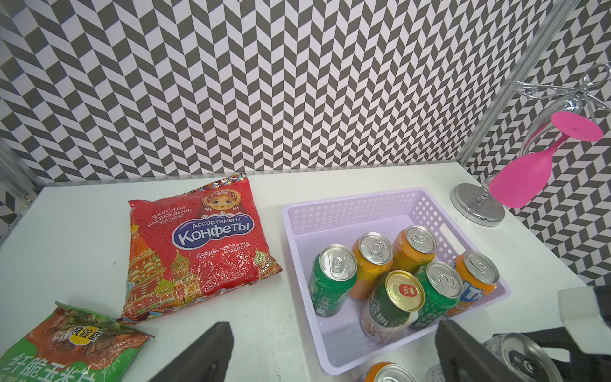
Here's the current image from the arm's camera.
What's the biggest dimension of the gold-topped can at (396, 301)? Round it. 12 cm
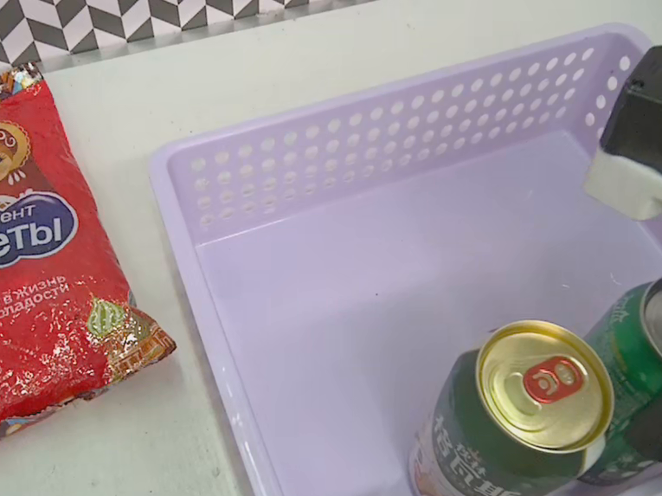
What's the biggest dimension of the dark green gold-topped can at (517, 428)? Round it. 11 cm
